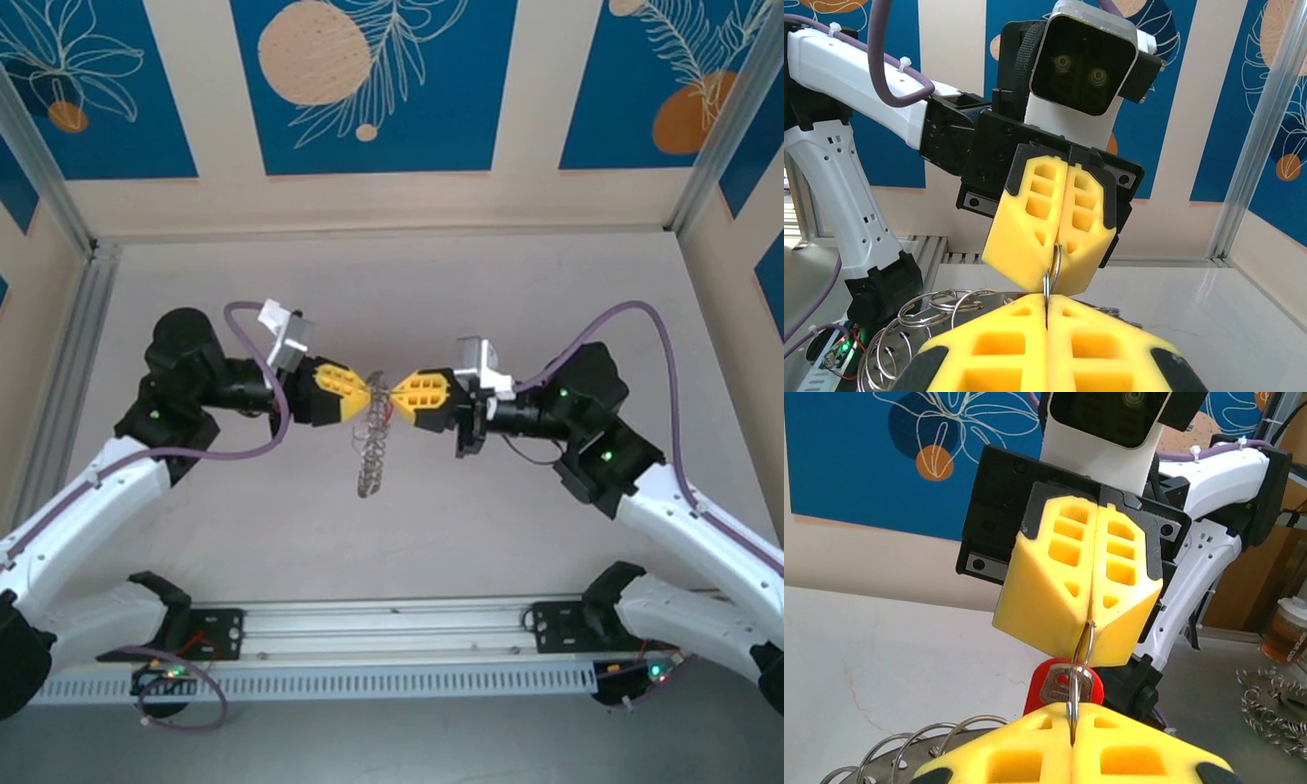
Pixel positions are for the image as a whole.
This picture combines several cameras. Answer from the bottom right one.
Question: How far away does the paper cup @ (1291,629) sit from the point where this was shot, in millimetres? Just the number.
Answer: 789

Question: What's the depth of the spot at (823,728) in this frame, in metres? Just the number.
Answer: 0.482

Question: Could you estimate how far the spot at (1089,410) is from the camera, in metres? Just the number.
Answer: 0.151

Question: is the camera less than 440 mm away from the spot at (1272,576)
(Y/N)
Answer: N

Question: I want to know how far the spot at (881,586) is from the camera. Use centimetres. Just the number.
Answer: 76.8

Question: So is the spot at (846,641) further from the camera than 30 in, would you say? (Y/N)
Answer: N

